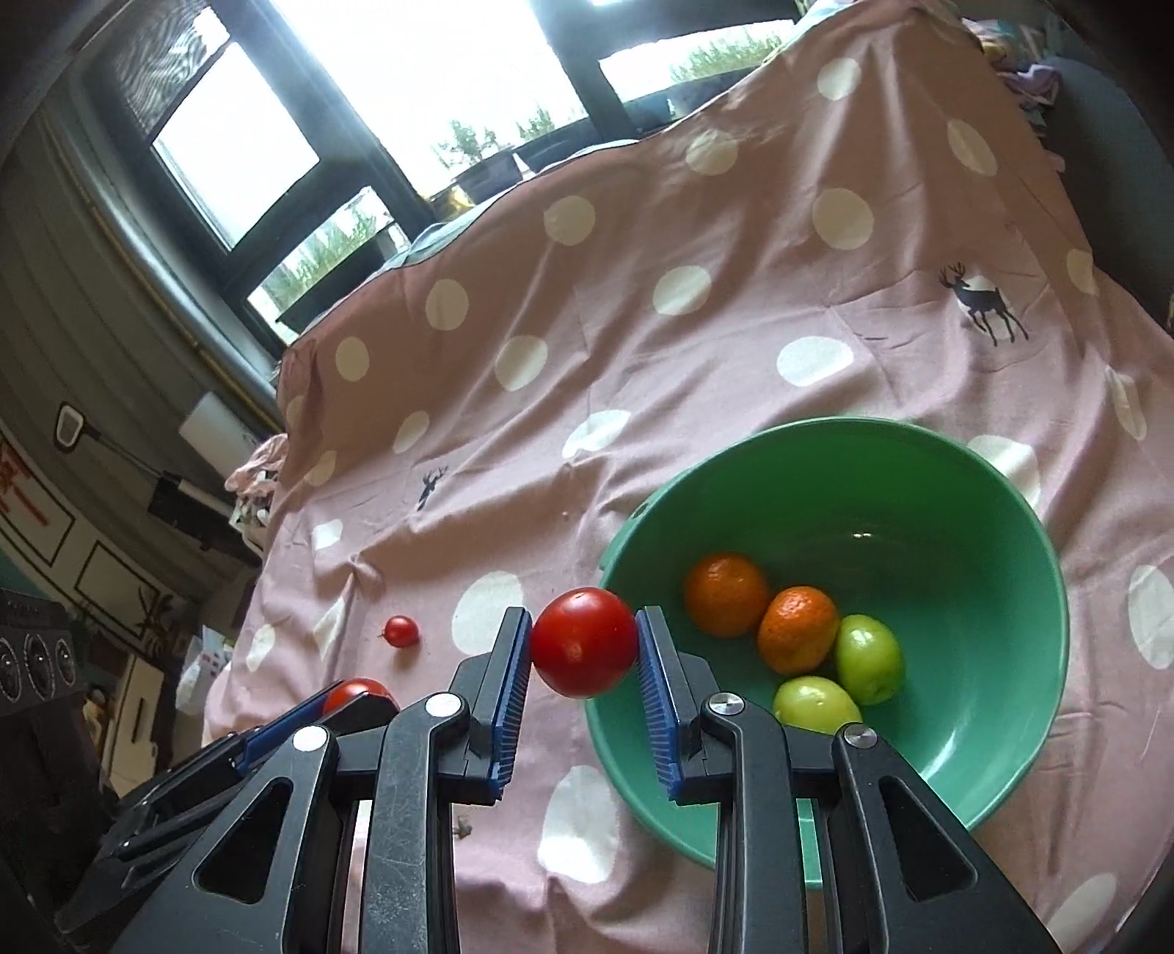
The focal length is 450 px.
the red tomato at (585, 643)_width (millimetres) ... 29
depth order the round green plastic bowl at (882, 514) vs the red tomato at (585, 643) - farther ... round green plastic bowl
